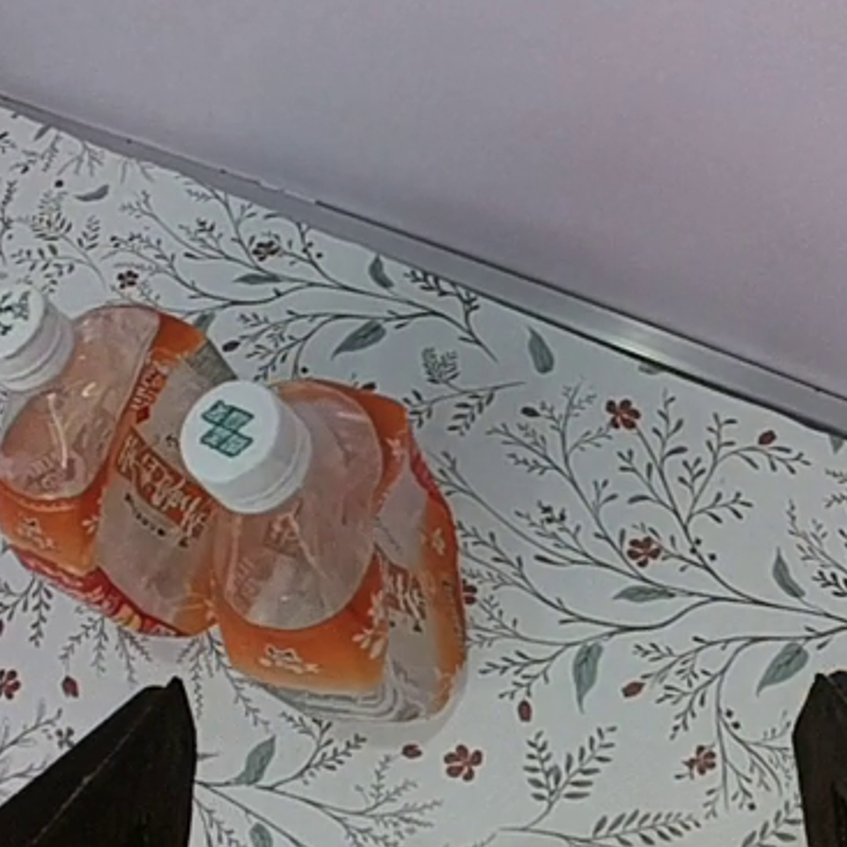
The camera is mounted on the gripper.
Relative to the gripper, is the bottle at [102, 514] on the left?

Yes.

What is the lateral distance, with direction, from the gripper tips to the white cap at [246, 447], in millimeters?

left: 58

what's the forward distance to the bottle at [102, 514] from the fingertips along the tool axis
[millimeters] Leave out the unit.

135

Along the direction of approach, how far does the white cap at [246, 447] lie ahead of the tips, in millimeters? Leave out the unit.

92

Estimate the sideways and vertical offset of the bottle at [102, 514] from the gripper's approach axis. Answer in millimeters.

left: 134, then down: 78

